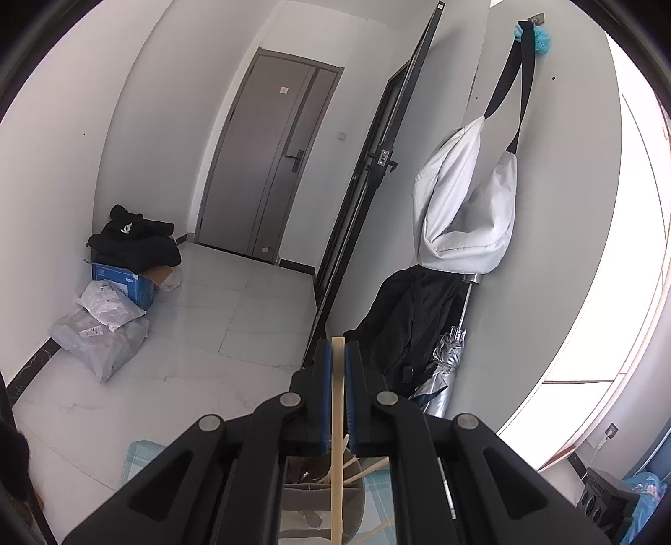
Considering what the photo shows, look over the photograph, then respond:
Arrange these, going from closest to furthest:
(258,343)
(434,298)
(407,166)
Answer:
(434,298), (407,166), (258,343)

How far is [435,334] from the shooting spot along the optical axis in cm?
43.9

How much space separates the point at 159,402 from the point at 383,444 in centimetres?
97.8

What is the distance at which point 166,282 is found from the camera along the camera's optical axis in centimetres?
132.8

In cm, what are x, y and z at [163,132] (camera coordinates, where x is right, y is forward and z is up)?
(-103.0, 108.4, 92.2)

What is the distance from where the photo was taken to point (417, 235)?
0.402m

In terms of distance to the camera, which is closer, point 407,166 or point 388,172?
point 407,166

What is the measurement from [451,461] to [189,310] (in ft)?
4.880

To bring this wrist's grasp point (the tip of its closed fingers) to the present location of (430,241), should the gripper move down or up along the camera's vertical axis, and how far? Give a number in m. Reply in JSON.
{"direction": "up", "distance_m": 0.105}

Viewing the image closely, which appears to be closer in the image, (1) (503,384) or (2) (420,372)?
(1) (503,384)

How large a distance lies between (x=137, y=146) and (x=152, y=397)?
47.36 inches

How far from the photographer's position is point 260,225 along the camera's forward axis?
230.0cm

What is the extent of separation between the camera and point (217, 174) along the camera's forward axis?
2.041m

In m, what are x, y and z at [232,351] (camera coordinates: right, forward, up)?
(-0.490, 1.137, -0.311)

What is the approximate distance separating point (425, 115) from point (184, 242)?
7.420ft

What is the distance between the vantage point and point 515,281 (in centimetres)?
36.2

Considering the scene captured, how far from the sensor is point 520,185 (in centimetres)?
36.4

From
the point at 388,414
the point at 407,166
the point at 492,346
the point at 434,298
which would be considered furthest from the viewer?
the point at 407,166

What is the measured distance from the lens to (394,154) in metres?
0.995

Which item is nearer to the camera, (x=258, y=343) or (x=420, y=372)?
(x=420, y=372)

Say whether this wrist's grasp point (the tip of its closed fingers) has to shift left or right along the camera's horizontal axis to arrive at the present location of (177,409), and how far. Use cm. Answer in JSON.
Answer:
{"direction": "left", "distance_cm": 56.1}

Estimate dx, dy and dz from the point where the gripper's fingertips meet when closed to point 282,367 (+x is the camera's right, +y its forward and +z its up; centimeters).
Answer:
(-25.1, 104.1, -35.2)

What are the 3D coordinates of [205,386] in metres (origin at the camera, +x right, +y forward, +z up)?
(-0.514, 0.877, -0.399)

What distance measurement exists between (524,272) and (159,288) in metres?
1.704

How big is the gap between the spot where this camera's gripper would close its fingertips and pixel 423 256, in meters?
0.314

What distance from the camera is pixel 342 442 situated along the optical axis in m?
0.113

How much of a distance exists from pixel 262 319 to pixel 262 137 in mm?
1612
